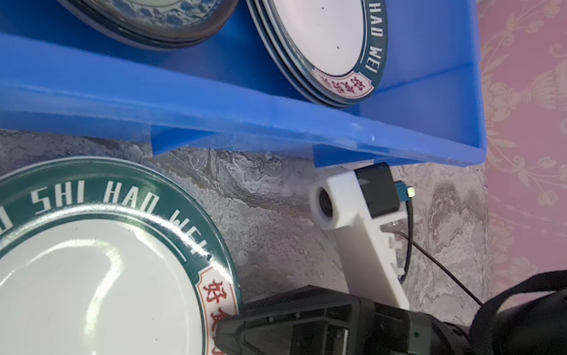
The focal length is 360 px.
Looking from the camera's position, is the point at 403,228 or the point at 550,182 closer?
the point at 403,228

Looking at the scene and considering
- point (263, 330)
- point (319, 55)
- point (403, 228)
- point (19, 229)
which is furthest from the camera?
point (403, 228)

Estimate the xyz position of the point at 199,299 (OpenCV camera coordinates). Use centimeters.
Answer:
(-5.0, 6.8, 20.8)

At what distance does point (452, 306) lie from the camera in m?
0.532

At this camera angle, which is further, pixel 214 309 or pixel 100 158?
pixel 214 309

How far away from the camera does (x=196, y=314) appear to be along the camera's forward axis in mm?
206

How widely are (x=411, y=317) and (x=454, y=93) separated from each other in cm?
19.8

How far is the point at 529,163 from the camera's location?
0.727m

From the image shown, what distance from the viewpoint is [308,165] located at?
0.319 metres

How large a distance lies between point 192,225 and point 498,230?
2.243ft

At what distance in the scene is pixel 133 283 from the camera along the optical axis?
17.9 centimetres

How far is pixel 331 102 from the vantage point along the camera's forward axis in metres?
0.287

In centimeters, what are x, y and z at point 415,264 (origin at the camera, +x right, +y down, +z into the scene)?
(14.5, 9.5, 46.3)

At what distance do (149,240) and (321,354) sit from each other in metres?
0.113

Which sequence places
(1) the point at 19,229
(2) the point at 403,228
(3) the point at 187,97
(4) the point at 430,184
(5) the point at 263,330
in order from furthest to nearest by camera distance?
(4) the point at 430,184 → (2) the point at 403,228 → (5) the point at 263,330 → (1) the point at 19,229 → (3) the point at 187,97

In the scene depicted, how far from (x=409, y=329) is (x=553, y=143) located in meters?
0.635

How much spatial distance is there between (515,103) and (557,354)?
62.6 cm

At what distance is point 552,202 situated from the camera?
27.73 inches

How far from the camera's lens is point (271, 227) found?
0.906 ft

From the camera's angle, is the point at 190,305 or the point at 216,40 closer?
the point at 190,305

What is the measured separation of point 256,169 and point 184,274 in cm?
9.6

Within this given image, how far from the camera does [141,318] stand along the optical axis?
18.1 cm

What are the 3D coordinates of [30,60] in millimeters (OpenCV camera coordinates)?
(-56, -25, 71)
